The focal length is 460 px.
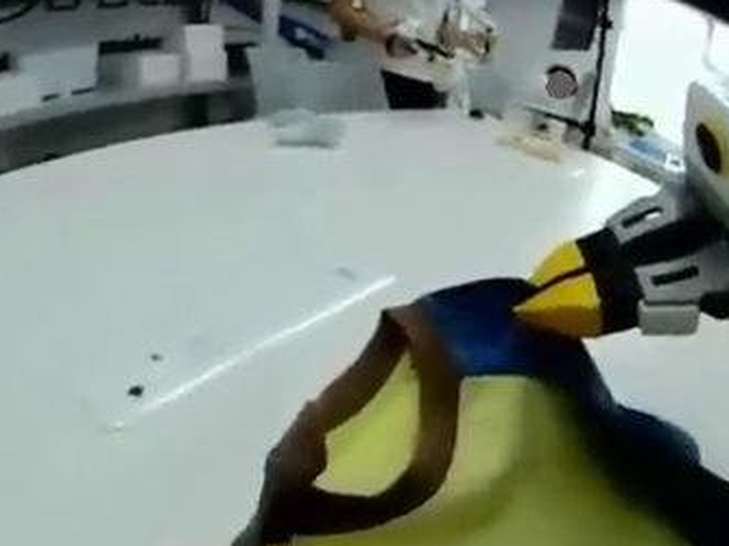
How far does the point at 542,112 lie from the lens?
6.067 ft

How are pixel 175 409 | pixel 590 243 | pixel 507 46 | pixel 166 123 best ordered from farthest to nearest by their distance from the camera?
pixel 507 46 > pixel 166 123 > pixel 175 409 > pixel 590 243

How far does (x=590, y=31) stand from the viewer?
1.543 meters

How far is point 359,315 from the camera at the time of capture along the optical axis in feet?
1.232

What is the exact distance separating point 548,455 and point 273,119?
91.0 centimetres

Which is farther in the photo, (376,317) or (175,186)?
(175,186)

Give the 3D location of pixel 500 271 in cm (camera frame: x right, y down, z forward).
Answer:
(15.3, -0.5, 50.4)

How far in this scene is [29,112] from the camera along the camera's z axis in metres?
1.340

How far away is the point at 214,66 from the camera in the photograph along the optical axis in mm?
2085

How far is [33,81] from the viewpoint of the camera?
135.9 centimetres

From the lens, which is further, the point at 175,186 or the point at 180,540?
the point at 175,186

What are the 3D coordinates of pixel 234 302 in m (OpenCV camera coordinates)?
(-0.104, 0.023, 0.362)

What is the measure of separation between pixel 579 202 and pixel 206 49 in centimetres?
188.5

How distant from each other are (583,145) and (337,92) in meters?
1.284

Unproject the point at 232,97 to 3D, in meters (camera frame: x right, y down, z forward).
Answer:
(-0.763, -1.117, 2.671)

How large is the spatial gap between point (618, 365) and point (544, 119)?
5.465 feet

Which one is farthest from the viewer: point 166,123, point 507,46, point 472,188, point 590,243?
point 507,46

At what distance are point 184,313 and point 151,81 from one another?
1.981m

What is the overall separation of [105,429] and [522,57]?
5438 mm

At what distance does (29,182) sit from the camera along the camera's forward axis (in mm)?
558

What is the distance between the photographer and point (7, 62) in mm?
1586

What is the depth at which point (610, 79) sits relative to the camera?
14.152 feet

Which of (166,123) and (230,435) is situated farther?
(166,123)
